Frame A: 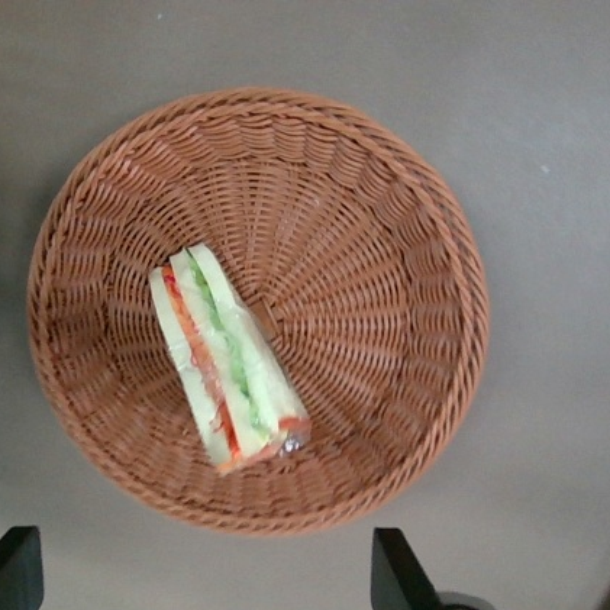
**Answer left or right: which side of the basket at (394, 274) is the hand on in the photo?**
Left.

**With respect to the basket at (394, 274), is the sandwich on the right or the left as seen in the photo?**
Left.

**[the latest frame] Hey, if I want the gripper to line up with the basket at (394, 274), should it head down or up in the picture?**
Up.

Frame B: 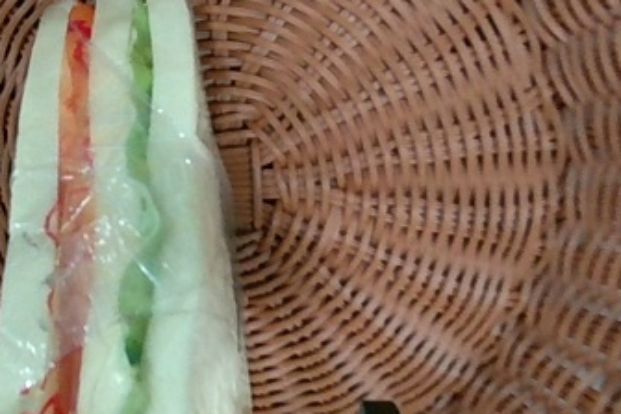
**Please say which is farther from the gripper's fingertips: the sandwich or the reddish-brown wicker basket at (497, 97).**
The reddish-brown wicker basket.

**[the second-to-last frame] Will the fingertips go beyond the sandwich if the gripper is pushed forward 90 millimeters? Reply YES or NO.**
NO.

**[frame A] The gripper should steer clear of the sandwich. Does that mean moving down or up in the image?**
Down.

